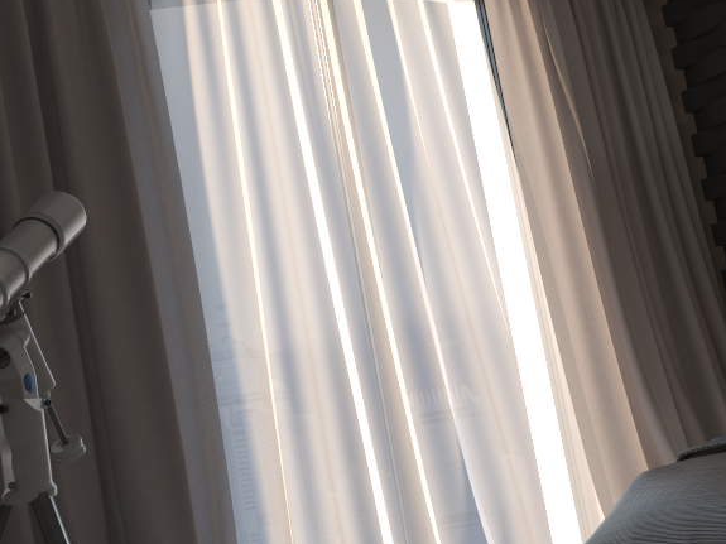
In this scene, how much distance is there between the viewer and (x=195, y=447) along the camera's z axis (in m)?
3.13

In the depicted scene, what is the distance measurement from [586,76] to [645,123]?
406 mm

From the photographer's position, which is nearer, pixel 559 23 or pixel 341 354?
pixel 341 354

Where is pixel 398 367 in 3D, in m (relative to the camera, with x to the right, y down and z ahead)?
(0.12, 0.31, 3.66)

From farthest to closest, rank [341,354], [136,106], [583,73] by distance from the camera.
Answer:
1. [583,73]
2. [341,354]
3. [136,106]

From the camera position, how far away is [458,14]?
14.0ft

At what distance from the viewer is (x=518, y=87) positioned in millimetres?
4280

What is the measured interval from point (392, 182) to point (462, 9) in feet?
2.94

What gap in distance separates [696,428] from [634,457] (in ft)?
1.10

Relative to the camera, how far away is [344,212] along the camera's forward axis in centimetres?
370

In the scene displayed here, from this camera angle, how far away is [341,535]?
11.4 feet

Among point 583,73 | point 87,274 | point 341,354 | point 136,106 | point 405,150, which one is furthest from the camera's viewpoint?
point 583,73

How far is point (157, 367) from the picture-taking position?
306 centimetres

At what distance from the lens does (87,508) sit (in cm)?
290

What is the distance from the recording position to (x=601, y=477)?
163 inches

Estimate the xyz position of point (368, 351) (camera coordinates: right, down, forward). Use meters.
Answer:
(0.02, 0.26, 3.67)

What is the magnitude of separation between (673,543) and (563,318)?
2.32 meters

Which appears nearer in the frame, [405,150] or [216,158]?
[216,158]

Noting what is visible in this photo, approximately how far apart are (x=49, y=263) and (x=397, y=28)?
1.60 m

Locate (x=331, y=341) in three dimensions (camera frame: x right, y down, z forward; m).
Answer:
(-0.10, 0.22, 3.56)

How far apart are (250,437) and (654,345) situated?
1.78 meters

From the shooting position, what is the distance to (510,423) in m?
3.98

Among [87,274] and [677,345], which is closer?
[87,274]
